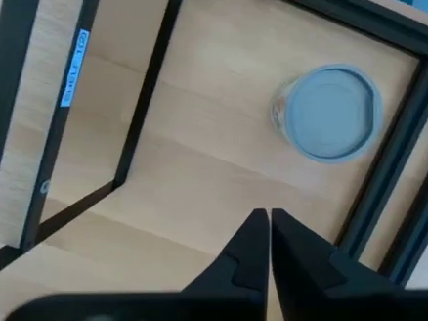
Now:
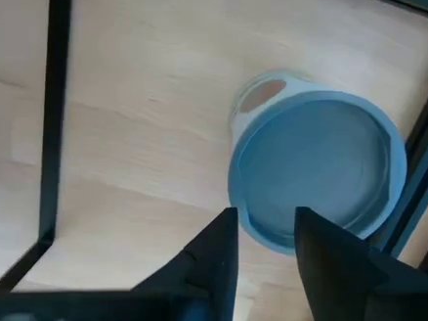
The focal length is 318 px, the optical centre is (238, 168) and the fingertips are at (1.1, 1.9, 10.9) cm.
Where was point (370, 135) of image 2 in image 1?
[363, 96]
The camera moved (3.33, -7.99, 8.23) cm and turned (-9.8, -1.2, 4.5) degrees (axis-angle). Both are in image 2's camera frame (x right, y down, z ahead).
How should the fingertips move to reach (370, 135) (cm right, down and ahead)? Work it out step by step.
In image 1: (363, 96)
Lens distortion: small
Corrected for the turn = (363, 96) rotated by (9.8, 1.2, -4.5) degrees = (370, 24)
Parallax in y = 24 - 135 = -111 px
Pixels from centre = 24 - 168 = -144 px
Depth = (focal length · move down - pixels from centre · move ahead) / parallax = (318 · (-7.99) - (-144) · 8.23) / (-111) = (-2540.82 - (-1185.12)) / (-111) = -1355.7 / (-111) = 12.2 cm
Right of the camera = (x - centre x) · depth / focal length = (370 - 238) · 12.2 / 318 = 5.1 cm
Down from the camera = (y - centre y) · depth / focal length = (135 - 168) · 12.2 / 318 = -1.3 cm
Offset = (right, down, depth) - fingertips = (5.1, -1.3, 12.2) - (1.1, 1.9, 10.9) = (4.0, -3.2, 1.3) cm
Would closing now pinch that exact spot? no
